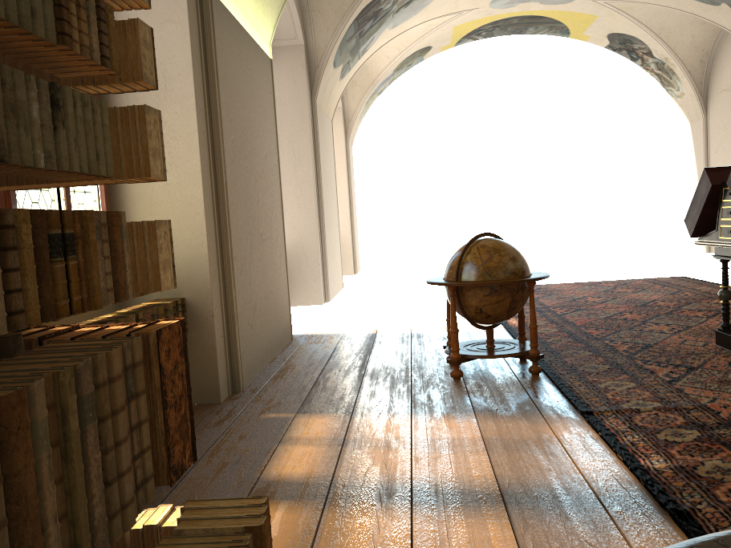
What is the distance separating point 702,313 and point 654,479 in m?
6.80

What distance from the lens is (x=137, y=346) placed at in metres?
2.46

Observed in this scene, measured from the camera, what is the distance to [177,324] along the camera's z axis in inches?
110

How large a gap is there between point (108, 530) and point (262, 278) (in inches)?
255

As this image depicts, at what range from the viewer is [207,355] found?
22.2ft

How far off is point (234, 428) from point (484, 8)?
1713 cm

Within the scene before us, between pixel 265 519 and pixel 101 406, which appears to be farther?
pixel 265 519

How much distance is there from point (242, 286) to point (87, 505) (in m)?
5.60

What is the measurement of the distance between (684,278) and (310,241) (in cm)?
789

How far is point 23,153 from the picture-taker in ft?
6.31

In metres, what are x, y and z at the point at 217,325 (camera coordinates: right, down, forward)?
(-1.42, 0.49, 6.86)

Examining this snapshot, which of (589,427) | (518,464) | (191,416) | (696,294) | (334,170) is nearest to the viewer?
(191,416)

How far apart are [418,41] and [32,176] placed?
778 inches

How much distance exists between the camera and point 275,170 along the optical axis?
986 centimetres

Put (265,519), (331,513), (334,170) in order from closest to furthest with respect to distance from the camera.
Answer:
(265,519) → (331,513) → (334,170)

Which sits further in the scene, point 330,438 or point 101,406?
point 330,438

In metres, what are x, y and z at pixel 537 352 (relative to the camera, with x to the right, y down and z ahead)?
(1.70, 0.78, 7.00)

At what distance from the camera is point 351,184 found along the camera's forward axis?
22679mm

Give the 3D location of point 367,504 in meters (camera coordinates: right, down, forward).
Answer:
(0.01, 1.33, 4.10)

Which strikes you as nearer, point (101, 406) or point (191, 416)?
point (101, 406)

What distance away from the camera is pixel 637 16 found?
20049 millimetres

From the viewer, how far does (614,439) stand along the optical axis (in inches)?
191

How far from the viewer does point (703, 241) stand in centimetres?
771
